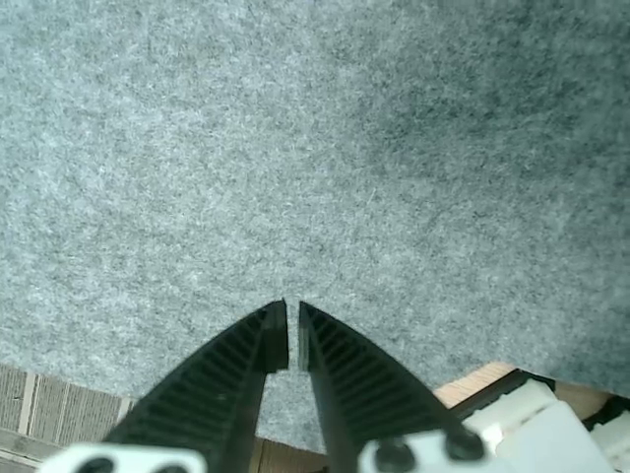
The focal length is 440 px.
<question>Looking at this photo, what's the depth of point column 264, row 357 (inches)? Roughly is fine.</question>
<answer>5 inches</answer>
<question>I'd like to know the distance between point column 18, row 110 and point column 264, row 357. Give it in inches. Roughly is fine.</question>
<answer>6 inches</answer>
<question>What's the distance to point column 553, row 157 from the camera position (inches)? Roughly is fine.</question>
<answer>7 inches</answer>
<question>How far apart, point to point, are point column 316, row 324 and point column 553, row 157 (inches)? Roughly is fine.</question>
<answer>5 inches</answer>
<question>Let me know the depth of point column 278, row 153. Give it in inches. Roughly is fine.</question>
<answer>8 inches</answer>
<question>Which is further into the scene, point column 339, row 153 or point column 316, row 324?</question>
<answer>Point column 339, row 153</answer>
<question>What depth would a depth sensor at the camera report for point column 310, row 215 (inches)? Roughly is fine.</question>
<answer>8 inches</answer>
